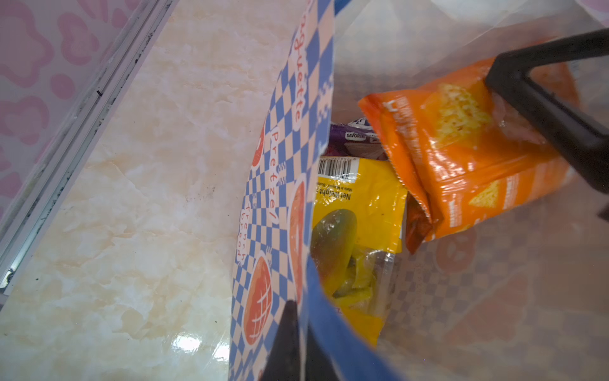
> distance camera the point at <114, 44>
(a) 547 mm
(b) 802 mm
(c) 374 mm
(d) 255 mm
c
> Which is more close to camera, the point at <388, 20> or the point at <305, 338>?
(a) the point at <388, 20>
(b) the point at <305, 338>
b
> Work out how far the point at <271, 126> is from the point at <512, 87>.
(a) 133 mm
(b) 241 mm
a
